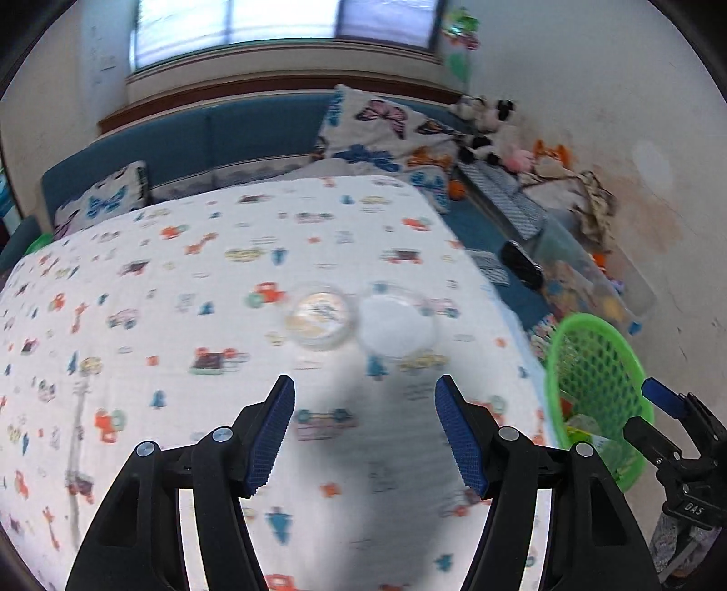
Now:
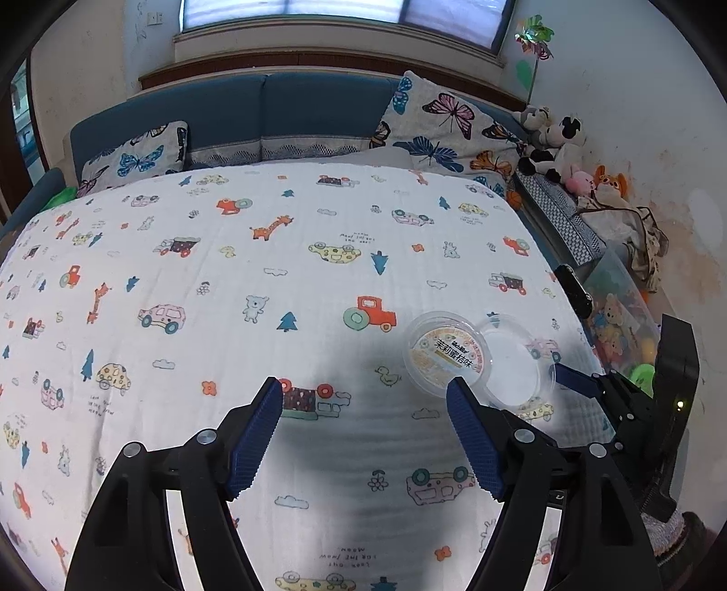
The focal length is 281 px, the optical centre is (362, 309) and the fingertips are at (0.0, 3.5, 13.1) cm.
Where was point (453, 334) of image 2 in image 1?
[325, 298]
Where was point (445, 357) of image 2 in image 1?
[316, 316]
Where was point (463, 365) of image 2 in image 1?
[330, 320]
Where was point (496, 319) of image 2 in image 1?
[382, 286]
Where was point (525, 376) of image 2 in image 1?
[412, 331]
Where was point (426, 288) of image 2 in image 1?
[317, 270]
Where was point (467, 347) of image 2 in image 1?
[336, 306]
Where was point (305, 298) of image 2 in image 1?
[220, 290]
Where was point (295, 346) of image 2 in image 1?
[211, 324]
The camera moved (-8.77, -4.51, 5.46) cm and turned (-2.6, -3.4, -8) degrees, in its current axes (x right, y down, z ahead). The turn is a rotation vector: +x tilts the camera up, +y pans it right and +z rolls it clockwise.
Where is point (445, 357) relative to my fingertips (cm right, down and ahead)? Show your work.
In image 1: (316, 316)
Lens distortion: small
Corrected for the turn = (316, 316) rotated by (2.6, 3.4, 8) degrees = (333, 298)
Parallax in x = 333 - 445 = -112 px
Pixels from centre = 333 - 362 = -29 px
Depth = (focal length × move right - pixels from centre × move ahead) / parallax = (281 × (-8.77) - (-29) × 5.46) / (-112) = (-2464.37 - (-158.34)) / (-112) = -2306.03 / (-112) = 20.6 cm
Right of the camera ≈ 6.3 cm
Down from the camera ≈ 3.6 cm
Offset = (right, down, depth) - fingertips = (6.3, 3.6, 20.6) - (0.0, 3.5, 13.1) = (6.3, 0.1, 7.5) cm
If I closed now, would that point be between the fingertips? no
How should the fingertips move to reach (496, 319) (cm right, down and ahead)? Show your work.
In image 1: (382, 286)
Lens distortion: too large to triangulate
Depth ≈ 25.7 cm
Right of the camera ≈ 13.3 cm
Down from the camera ≈ 1.0 cm
Offset = (right, down, depth) - fingertips = (13.3, 1.0, 25.7) - (0.0, 3.5, 13.1) = (13.3, -2.5, 12.6) cm
If I closed now, would that point be between the fingertips? no
